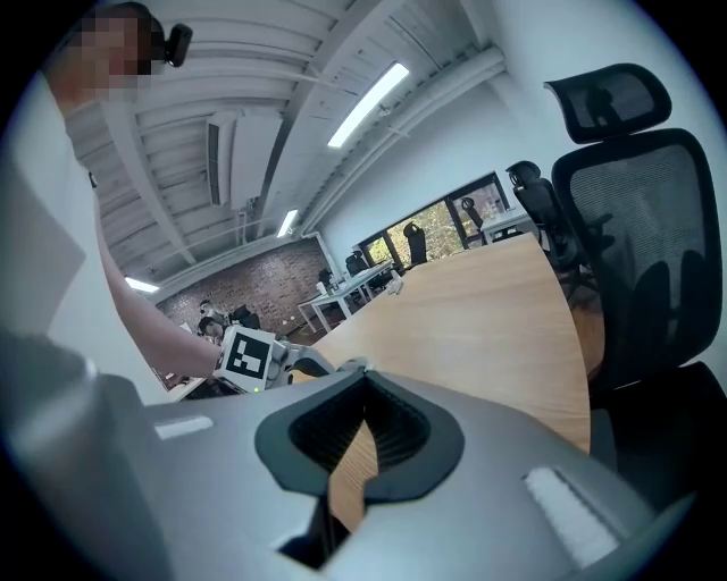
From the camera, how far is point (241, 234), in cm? 314.6
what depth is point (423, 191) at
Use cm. 261.6
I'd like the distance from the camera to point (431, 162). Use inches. 89.6
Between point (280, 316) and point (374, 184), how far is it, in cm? 373.5
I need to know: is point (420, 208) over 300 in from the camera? No
